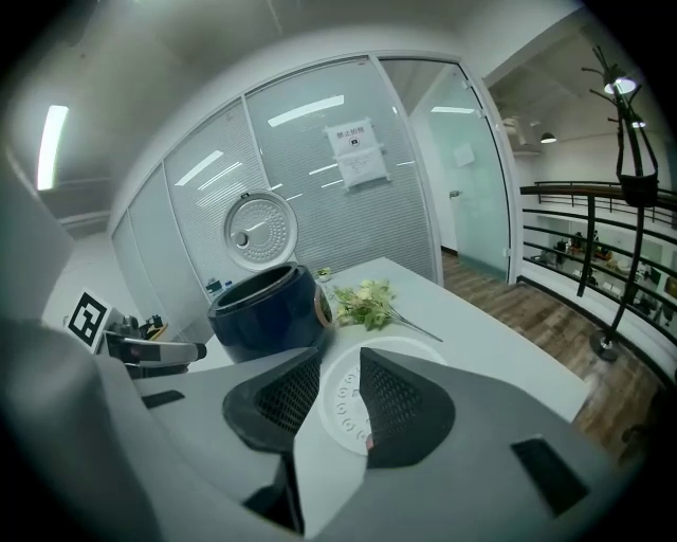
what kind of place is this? It looks like an indoor office or workspace with glass partitions and a railing on one side.
Compared with the spot at (470, 186), is the spot at pixel (347, 409) farther from the camera? Write 1 for yes and 0 for no. 0
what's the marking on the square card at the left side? It has a black and white square marker pattern, like a fiducial tag.
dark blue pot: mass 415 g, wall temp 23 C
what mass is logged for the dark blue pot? 415 g
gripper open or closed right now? Open
